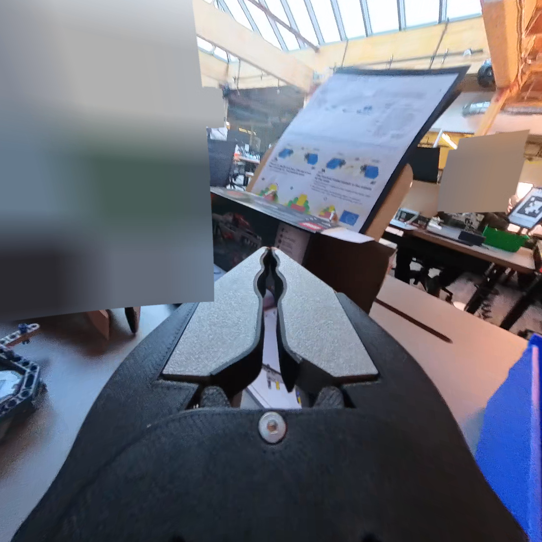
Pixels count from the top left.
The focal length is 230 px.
[request] Next, the distance between the surface at (244, 346) and the surface at (306, 182). (Unit: cm)
[reply] 47.3 cm
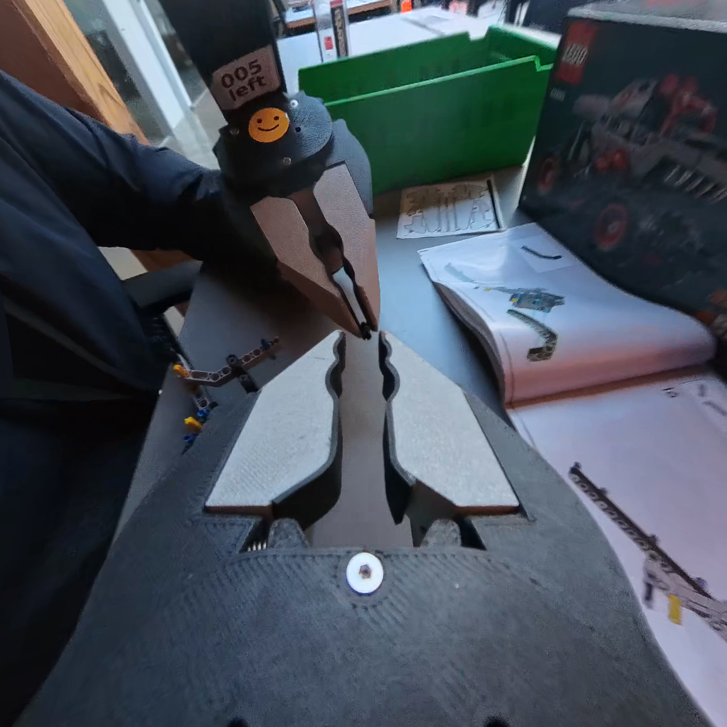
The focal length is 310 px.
[request] Next, the distance between the surface at (254, 390) and the surface at (346, 203). (Unit: cm)
[reply] 12.7 cm
